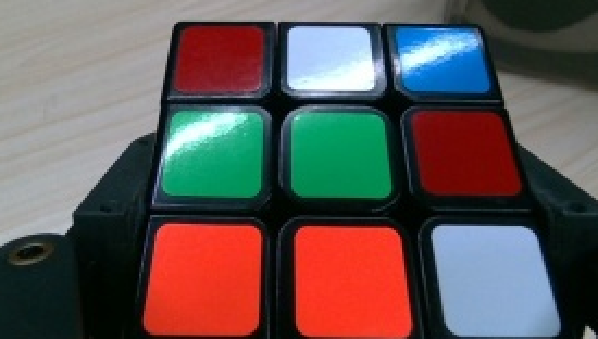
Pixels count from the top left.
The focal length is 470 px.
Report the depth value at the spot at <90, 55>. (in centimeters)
Approximately 26.7 centimeters.
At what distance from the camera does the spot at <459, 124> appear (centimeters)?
It's about 8.1 centimeters away.
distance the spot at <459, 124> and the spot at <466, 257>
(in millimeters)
That's roughly 23 millimeters.
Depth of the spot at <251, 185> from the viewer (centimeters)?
It's roughly 7.5 centimeters from the lens.
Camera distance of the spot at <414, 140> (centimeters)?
Somewhere near 7.9 centimeters.
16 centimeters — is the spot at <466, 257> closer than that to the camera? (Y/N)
Y
